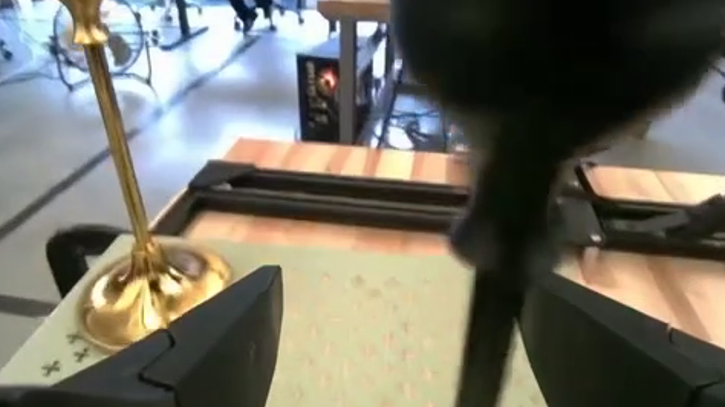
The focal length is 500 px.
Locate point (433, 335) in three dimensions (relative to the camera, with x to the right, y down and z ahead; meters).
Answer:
(0.029, 0.055, 0.205)

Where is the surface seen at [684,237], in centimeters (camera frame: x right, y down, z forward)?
(31.8, 3.4, 48.9)

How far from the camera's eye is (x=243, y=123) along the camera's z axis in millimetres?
2889

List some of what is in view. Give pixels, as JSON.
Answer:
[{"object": "slim black candle holder", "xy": [488, 328]}]

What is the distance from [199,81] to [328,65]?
1.540 m

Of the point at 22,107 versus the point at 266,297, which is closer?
the point at 266,297

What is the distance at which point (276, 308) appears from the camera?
99 millimetres

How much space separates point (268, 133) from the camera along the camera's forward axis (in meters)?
2.770

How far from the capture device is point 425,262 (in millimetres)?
241

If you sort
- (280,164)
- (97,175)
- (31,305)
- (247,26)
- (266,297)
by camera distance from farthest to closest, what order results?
(247,26), (97,175), (31,305), (280,164), (266,297)

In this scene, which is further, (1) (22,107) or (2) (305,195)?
(1) (22,107)

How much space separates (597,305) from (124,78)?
4012 mm

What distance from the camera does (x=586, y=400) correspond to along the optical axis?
80 mm

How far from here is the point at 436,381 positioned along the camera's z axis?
0.617ft

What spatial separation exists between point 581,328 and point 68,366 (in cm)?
19.1

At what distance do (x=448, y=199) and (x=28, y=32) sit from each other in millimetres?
4762

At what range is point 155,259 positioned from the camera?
20.8cm

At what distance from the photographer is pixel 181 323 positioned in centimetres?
7.7
